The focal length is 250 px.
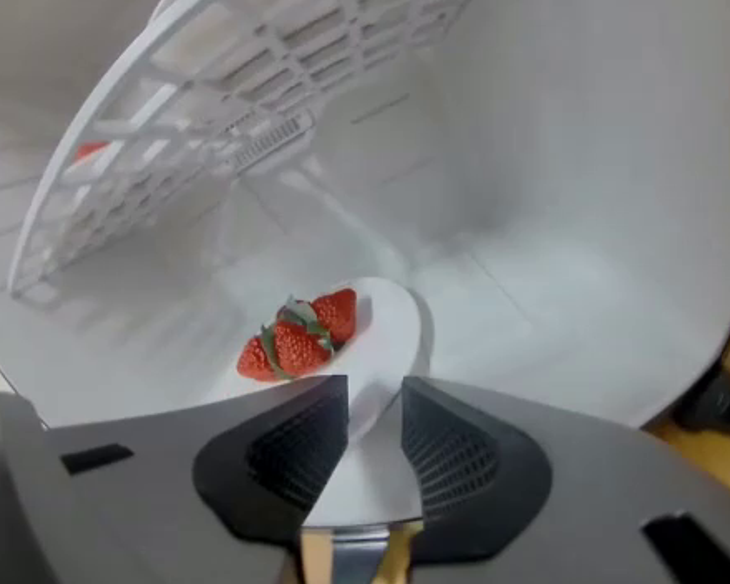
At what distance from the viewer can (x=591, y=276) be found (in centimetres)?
10.7

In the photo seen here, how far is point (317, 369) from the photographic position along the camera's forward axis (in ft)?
0.516

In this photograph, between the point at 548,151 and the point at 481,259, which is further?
the point at 481,259

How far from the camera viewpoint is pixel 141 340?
19.5 cm

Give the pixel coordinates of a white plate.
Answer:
(389, 317)

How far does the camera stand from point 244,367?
158 millimetres

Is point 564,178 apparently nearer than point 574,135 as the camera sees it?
No

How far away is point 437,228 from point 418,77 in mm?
138

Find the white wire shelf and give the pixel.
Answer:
[279,83]

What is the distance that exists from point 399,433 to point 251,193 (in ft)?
0.764

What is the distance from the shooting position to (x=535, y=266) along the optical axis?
14.5 centimetres

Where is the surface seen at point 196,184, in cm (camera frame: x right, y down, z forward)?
(-17.0, -10.2, 21.0)

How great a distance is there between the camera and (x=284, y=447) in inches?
2.82

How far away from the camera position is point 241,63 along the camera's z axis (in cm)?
7.0

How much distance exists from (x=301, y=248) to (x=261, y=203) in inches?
2.37

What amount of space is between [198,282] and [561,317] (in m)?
0.337

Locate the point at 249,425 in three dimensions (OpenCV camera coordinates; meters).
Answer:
(-0.033, 0.039, 0.066)

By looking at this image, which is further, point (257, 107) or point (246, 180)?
point (246, 180)

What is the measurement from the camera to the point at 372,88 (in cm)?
17.0
